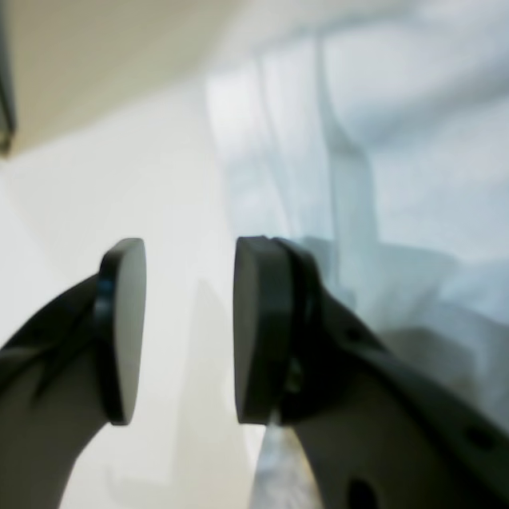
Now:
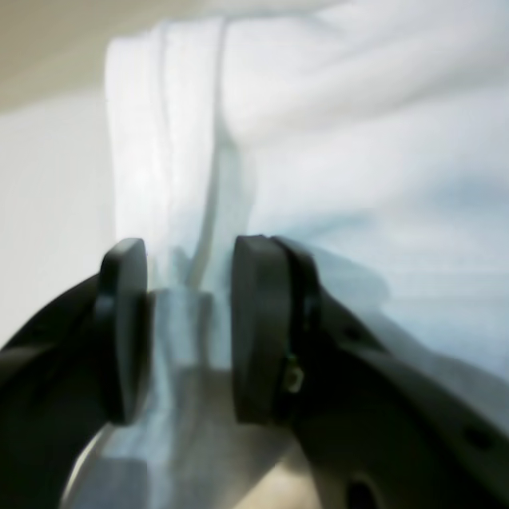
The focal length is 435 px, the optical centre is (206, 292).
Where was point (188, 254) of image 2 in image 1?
hidden
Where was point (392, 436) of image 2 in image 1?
on the gripper
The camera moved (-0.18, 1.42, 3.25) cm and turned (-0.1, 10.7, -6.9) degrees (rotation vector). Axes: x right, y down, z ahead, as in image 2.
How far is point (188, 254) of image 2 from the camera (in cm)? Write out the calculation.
Match in image 1: hidden, so can't triangulate
Estimated depth ≈ 11.4 cm
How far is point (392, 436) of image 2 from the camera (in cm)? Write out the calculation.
Match in image 1: it moves with the camera, so can't triangulate
Estimated depth ≈ 6.7 cm
